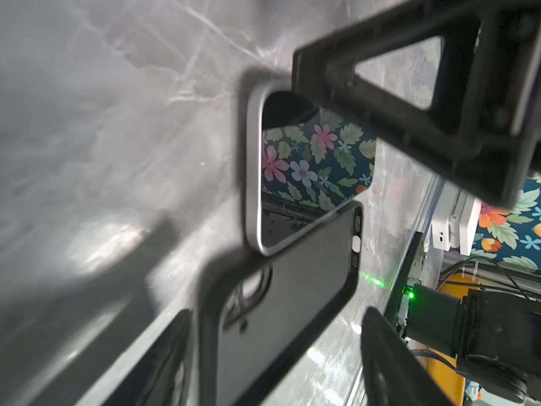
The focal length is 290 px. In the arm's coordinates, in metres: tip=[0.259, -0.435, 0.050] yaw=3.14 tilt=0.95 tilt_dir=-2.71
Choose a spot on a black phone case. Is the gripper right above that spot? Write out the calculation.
Black phone case: pixel (233, 269)
Going straight down, the gripper lands at: (205, 287)
Gap right in the image ≈ 0.015 m
Gap up in the image ≈ 0.001 m
Image right, in the arm's axes = (cos(yaw), sin(yaw)) = (cos(3.14), sin(3.14)) = (-1.000, 0.002)
Image up, in the arm's axes = (-sin(yaw), cos(yaw)) = (-0.002, -1.000)
Move = gap right × image right + gap up × image up = 0.015 × (-1.000, 0.002) + 0.001 × (-0.002, -1.000) = (-0.015, -0.001) m
Target = tip + move = (0.259, -0.435) + (-0.015, -0.001) = (0.244, -0.436) m
Distance to move = √((-0.015)² + (-0.001)²) = 0.015 m
Lined up (within 0.02 m)? 0.015 < 0.02, so yes
